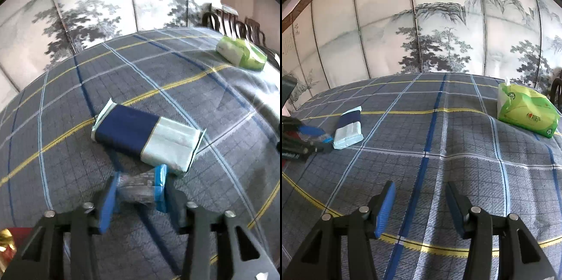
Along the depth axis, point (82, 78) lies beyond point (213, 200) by 5.1 in.
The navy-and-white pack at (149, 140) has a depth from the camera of 5.1 in.
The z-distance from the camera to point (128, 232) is 4.1 in.
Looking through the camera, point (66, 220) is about 2.4 in away.
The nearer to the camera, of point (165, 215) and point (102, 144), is point (165, 215).
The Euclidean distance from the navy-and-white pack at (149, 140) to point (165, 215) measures 2.9 in.
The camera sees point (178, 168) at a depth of 4.4 in.
